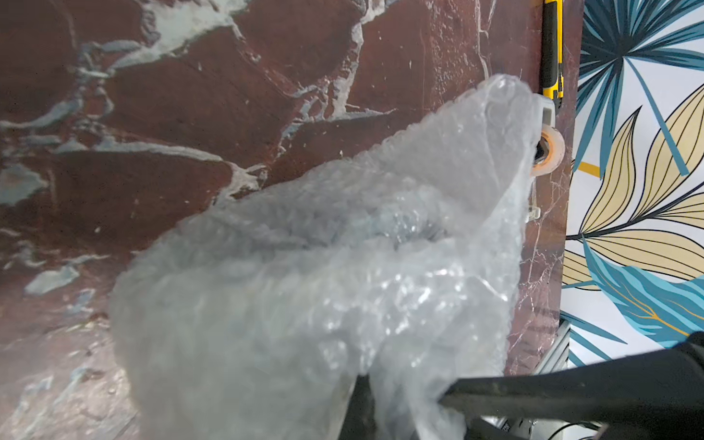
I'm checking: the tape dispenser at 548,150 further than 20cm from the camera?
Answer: yes
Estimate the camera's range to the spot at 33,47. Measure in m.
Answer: around 0.108m
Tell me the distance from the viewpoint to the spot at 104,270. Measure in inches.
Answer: around 5.2in
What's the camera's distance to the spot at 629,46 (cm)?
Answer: around 46.6cm
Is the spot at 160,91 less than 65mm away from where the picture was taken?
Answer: no
